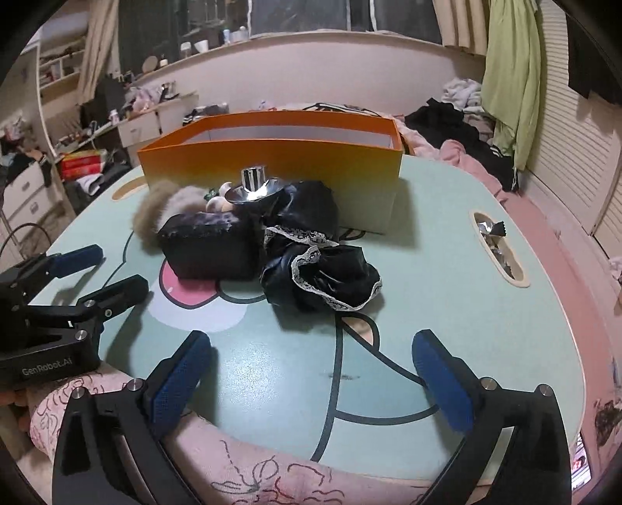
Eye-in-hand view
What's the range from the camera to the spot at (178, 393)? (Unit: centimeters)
7.1 centimeters.
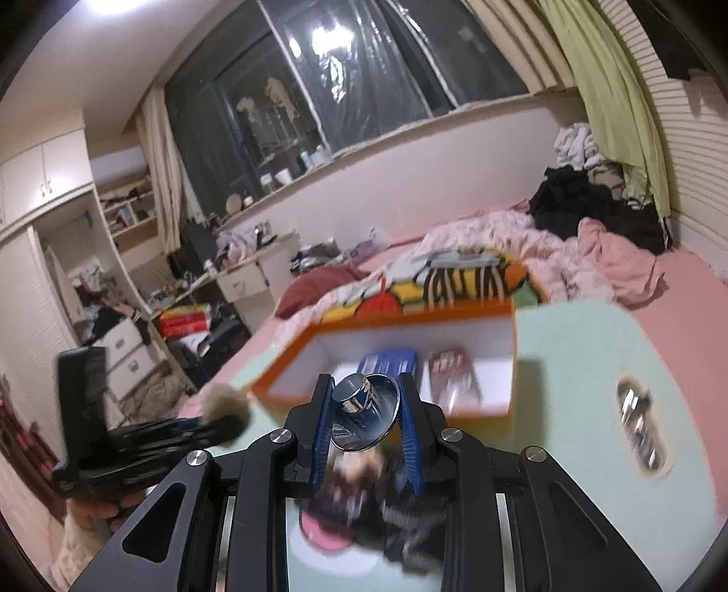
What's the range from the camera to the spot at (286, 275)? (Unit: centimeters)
158.0 centimeters.
